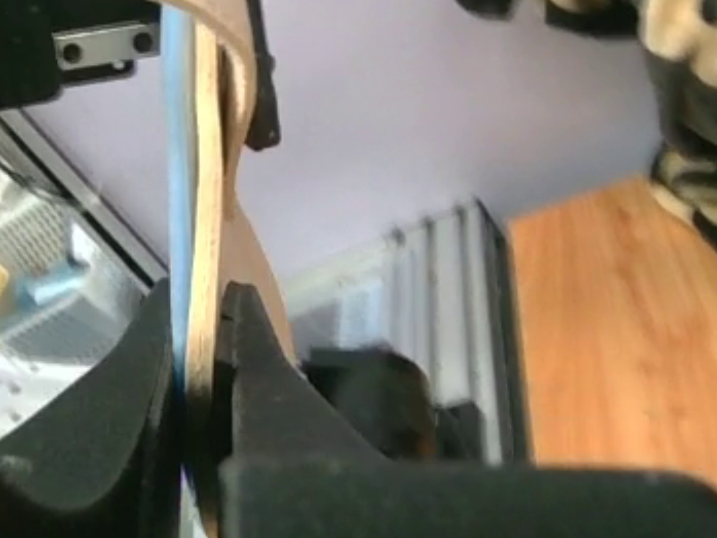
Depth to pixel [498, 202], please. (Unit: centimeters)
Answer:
76.4 cm
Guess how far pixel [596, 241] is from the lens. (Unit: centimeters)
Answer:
66.4 cm
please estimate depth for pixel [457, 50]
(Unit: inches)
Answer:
26.1 in
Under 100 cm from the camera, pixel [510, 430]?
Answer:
Yep
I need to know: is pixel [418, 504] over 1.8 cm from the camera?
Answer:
Yep
